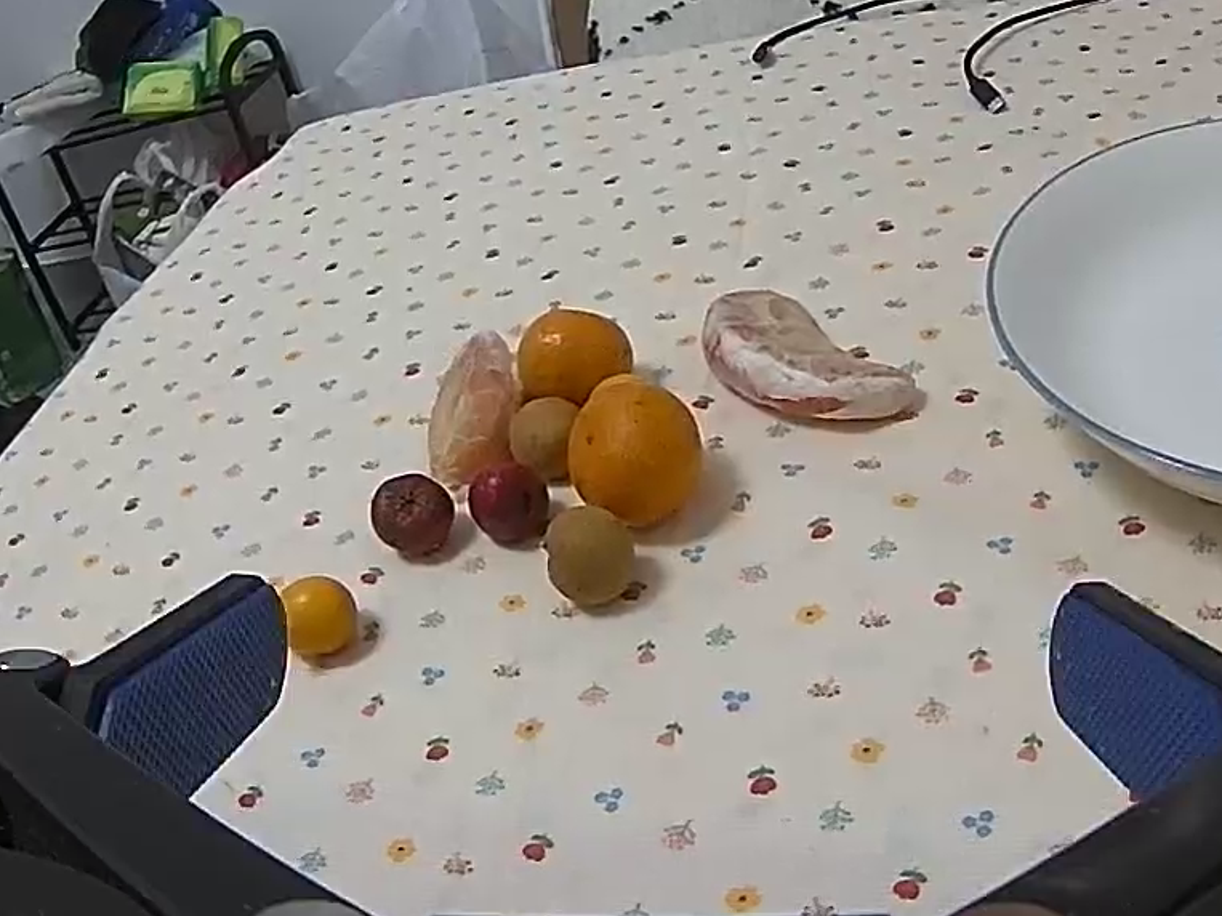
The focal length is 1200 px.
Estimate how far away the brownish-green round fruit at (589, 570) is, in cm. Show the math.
Real size ≈ 2.8 cm
Endpoints: (589, 506), (589, 606)
Apparent size = 606 - 506 = 100 px
Depth = focal length * real size / apparent size = 1200 * 2.8 / 100 = 33.6 cm
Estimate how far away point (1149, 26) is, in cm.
58.8
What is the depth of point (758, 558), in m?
0.333
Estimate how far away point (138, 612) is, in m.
0.371
